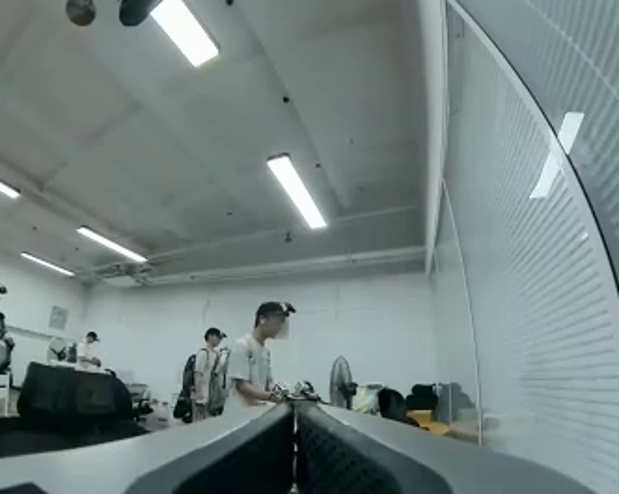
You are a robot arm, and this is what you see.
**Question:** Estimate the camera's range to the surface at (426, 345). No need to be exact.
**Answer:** about 3.6 m

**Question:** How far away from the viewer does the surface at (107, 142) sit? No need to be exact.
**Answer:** about 3.0 m

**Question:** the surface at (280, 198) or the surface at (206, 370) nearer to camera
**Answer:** the surface at (206, 370)

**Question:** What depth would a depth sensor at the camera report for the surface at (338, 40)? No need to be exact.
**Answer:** about 2.0 m

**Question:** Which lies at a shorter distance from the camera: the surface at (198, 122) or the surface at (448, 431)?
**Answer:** the surface at (448, 431)

